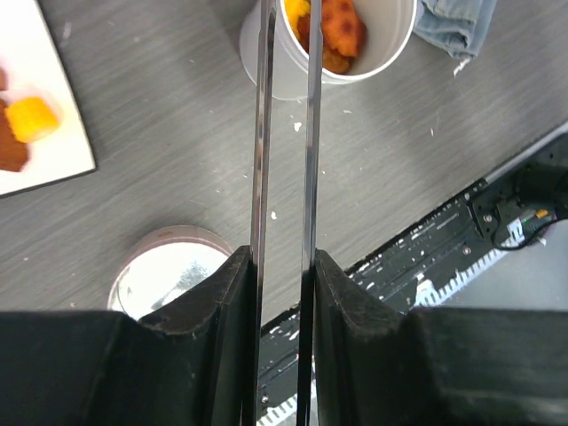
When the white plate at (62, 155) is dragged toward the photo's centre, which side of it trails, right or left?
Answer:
Left
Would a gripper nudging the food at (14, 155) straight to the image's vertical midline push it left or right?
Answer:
Right
